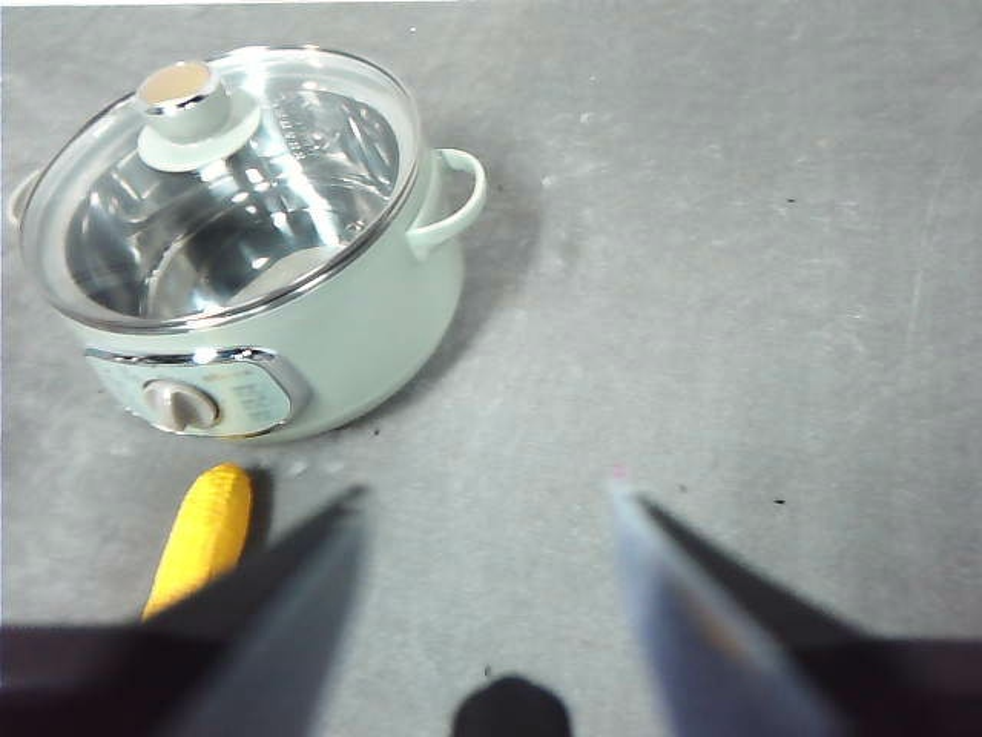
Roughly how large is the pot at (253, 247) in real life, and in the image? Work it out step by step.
True span: about 22.8 cm
Edges: (96, 372), (419, 117)
Apparent span = sqrt((419 - 96)^2 + (372 - 117)^2) = 412 px
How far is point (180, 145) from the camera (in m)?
0.415
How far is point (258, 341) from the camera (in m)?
0.350
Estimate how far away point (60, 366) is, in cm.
52.0
